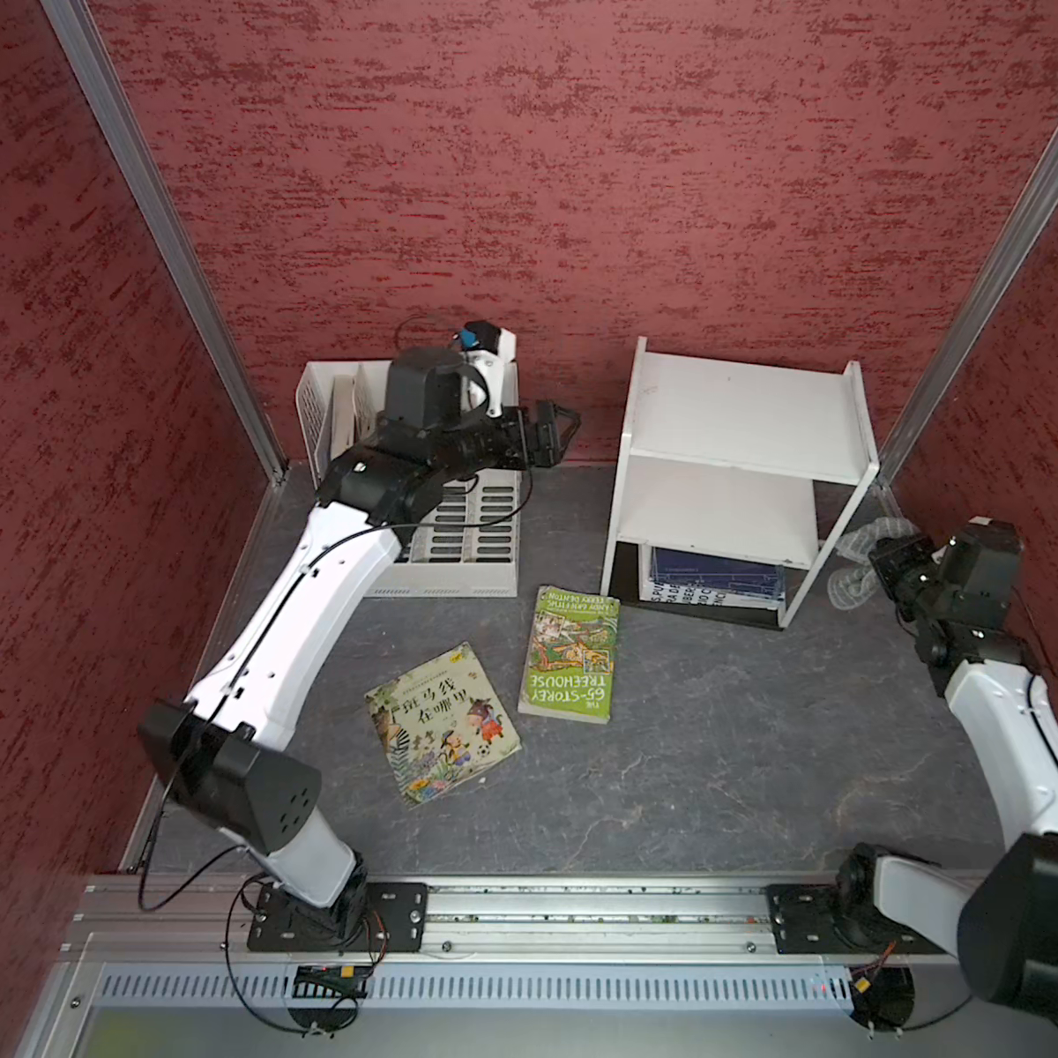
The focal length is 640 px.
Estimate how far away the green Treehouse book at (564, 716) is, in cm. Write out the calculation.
Opposite edges: (516, 710), (611, 723)
Real size ≈ 13.5 cm
Size in pixels = √((611 − 516)² + (723 − 710)²) = 96 px
Distance from the camera = focal length × real size ÷ size in pixels = 640 × 13.5 ÷ 96 = 90.0 cm
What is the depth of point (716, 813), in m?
0.84
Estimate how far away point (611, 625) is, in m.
0.98
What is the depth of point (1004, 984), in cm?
41.3
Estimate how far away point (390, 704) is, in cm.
92.2
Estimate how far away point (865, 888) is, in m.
0.67
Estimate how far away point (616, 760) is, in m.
0.88
